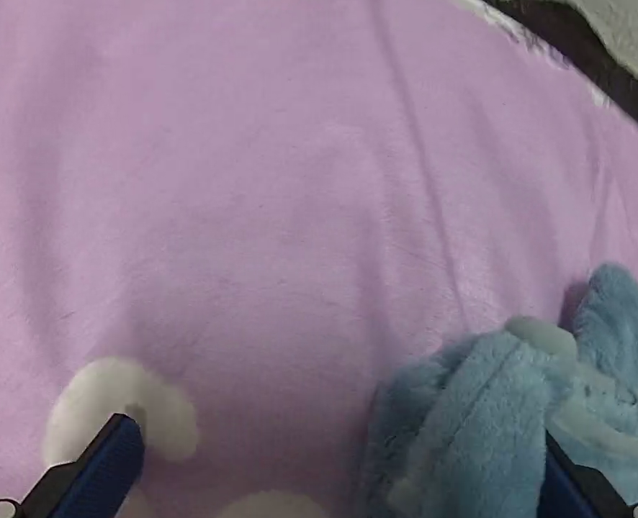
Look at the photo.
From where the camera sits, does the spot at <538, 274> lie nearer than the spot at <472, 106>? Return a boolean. true
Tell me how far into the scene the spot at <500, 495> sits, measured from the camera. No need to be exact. around 8cm
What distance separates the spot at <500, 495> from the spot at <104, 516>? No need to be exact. around 9cm
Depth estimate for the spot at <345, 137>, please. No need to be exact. around 16cm
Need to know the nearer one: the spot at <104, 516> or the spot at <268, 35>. the spot at <104, 516>
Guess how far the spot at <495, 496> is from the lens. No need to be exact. around 8cm
